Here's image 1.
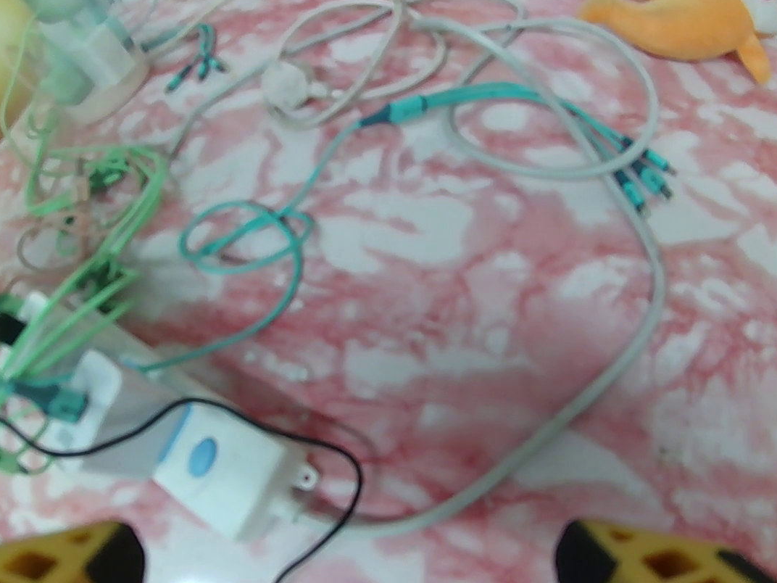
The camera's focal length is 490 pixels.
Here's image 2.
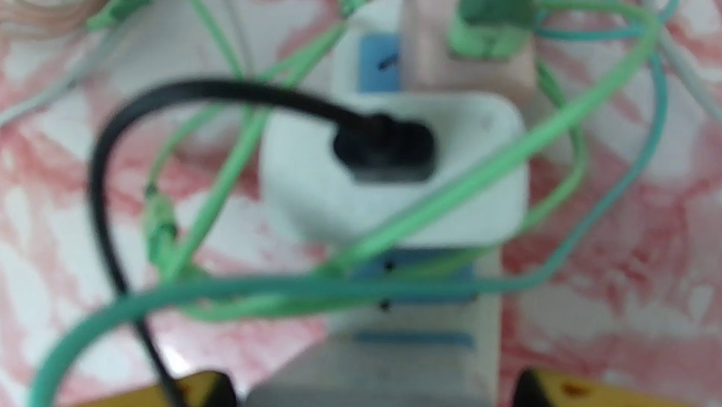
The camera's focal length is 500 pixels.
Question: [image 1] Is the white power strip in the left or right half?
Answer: left

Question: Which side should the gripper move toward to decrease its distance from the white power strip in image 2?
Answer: right

